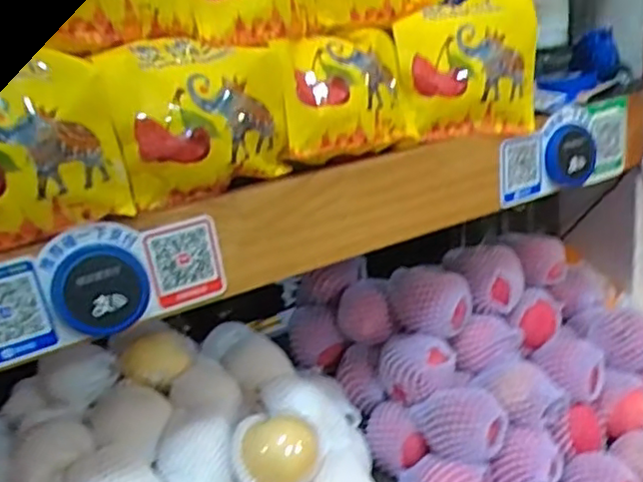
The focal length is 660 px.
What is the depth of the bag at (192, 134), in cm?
60.6
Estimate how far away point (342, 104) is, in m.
0.651
